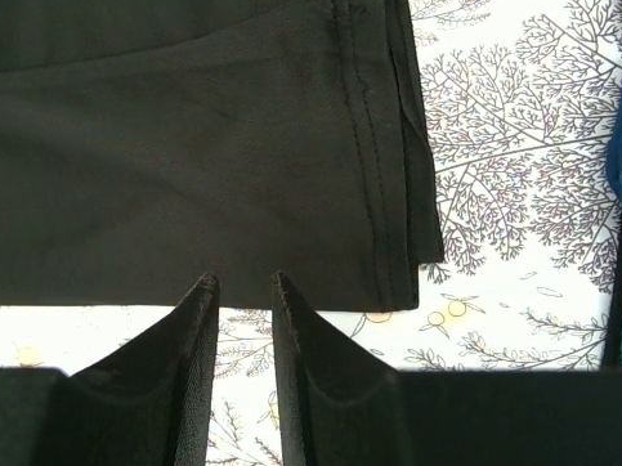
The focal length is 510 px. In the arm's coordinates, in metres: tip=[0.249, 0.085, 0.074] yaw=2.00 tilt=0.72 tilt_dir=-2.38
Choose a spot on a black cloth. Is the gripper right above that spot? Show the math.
Black cloth: pixel (110, 102)
Spot straight below the gripper: (288, 236)
Gap right in the picture: about -0.080 m
Gap up in the picture: about 0.054 m
Picture right, in the arm's axes = (cos(yaw), sin(yaw)) = (cos(2.00), sin(2.00)) = (-0.416, 0.909)
Picture up, in the arm's axes = (-sin(yaw), cos(yaw)) = (-0.909, -0.416)
Move = gap right * picture right + gap up * picture up = -0.080 * (-0.416, 0.909) + 0.054 * (-0.909, -0.416) = (-0.016, -0.095) m
Target = tip + move = (0.249, 0.085) + (-0.016, -0.095) = (0.233, -0.010) m
Length of the move = sqrt((-0.016)^2 + (-0.095)^2) = 0.096 m
Lined up (within 0.02 m)? 0.096 >= 0.02, so no
